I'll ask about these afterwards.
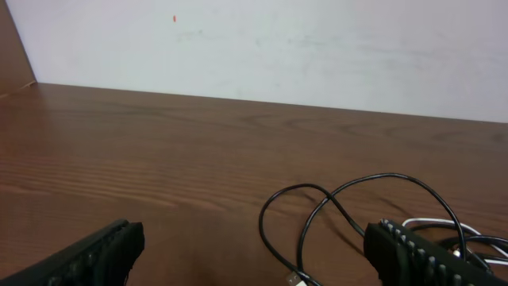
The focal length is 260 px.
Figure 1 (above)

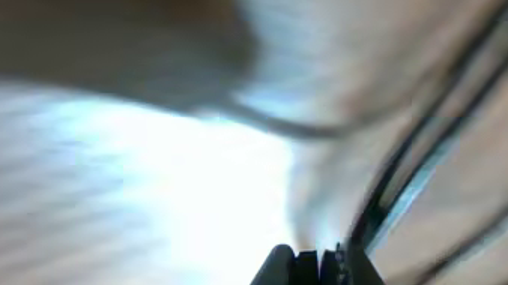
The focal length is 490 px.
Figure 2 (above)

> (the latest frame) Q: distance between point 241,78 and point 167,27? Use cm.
1.9 centimetres
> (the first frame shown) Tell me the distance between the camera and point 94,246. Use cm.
7.5 centimetres
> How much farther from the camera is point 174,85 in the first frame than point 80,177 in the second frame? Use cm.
50.2 centimetres
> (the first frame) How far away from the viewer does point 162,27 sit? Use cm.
54.0 centimetres
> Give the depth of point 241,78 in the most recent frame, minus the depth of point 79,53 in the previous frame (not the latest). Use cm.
-48.0 centimetres
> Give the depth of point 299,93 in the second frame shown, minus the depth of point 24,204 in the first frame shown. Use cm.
-19.9 centimetres
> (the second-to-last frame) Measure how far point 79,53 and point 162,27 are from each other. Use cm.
20.9 centimetres
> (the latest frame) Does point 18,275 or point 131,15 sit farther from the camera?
point 18,275
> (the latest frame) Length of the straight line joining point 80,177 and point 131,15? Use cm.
3.8 centimetres
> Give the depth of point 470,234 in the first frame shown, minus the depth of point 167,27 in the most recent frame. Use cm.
22.7 centimetres
